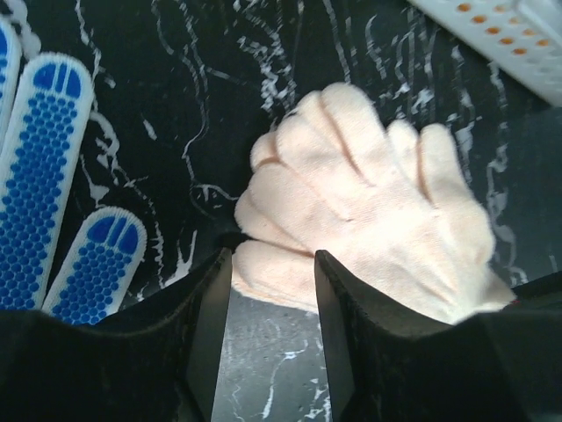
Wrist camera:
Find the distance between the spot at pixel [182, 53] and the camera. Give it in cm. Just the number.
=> 17.8
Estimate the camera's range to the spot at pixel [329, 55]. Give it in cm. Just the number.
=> 21.1
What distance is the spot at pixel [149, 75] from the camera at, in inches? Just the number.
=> 6.8
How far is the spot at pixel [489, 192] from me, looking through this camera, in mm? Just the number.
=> 269
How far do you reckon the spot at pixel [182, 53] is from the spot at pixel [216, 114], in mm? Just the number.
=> 35
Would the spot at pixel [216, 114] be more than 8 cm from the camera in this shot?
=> Yep.
